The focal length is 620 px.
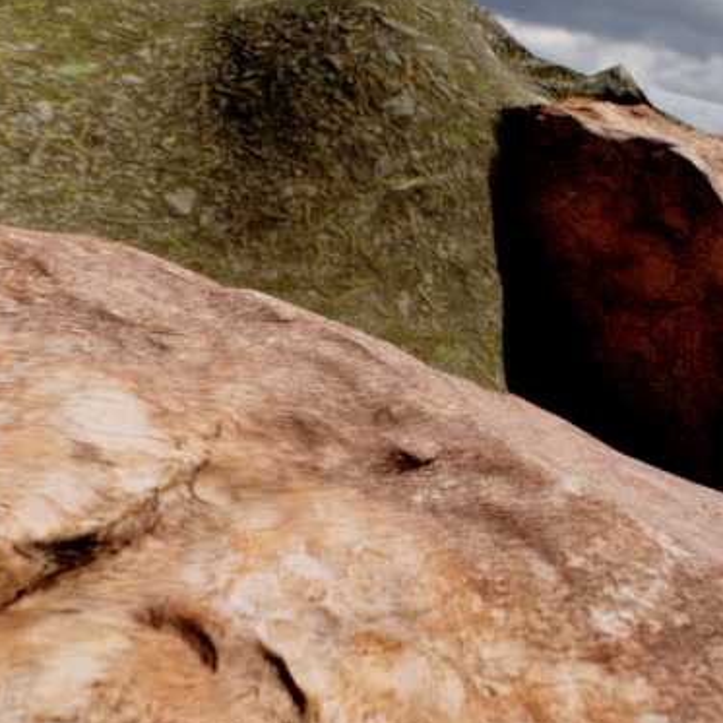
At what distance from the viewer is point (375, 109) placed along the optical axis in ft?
93.9

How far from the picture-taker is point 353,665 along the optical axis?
11.6 metres

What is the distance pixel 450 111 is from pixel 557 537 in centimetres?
2268

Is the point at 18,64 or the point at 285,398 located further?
the point at 18,64

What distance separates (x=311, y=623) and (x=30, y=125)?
78.9ft

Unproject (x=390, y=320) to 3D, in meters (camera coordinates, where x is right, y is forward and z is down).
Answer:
(1.22, 23.60, -1.55)

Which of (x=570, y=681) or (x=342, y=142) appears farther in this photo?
(x=342, y=142)

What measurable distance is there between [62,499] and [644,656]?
1190cm

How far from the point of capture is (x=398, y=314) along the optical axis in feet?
78.4

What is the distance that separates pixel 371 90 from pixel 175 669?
25364 mm

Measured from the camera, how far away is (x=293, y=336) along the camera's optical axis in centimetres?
1974

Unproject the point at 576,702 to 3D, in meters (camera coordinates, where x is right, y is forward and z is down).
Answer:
(3.90, 10.73, 6.15)

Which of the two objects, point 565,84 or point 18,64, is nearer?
point 18,64

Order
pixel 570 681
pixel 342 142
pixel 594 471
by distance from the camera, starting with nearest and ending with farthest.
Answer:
pixel 570 681
pixel 594 471
pixel 342 142

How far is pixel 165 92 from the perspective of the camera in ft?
99.7

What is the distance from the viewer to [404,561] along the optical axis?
44.4ft

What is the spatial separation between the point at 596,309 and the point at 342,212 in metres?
11.7

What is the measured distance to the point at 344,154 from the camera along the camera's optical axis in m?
27.1

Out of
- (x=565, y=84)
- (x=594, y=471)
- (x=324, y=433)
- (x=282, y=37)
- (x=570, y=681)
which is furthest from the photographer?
(x=565, y=84)

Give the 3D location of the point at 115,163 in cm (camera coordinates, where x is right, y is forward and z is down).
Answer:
(-965, 2660, -796)

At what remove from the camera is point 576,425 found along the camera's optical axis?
2226 cm

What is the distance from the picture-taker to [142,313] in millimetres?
19317

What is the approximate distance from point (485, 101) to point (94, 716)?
96.7ft
